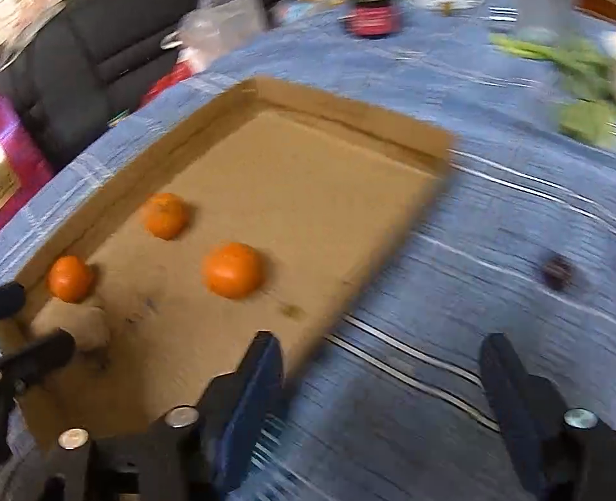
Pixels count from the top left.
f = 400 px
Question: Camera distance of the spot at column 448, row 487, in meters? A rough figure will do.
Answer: 0.15 meters

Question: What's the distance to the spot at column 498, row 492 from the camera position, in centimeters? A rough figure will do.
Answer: 14 centimeters

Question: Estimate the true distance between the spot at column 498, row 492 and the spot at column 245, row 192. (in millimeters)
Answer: 247 millimeters

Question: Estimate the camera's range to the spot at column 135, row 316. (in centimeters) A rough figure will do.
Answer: 24 centimeters

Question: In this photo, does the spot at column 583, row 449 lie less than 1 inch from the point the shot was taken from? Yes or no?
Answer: no

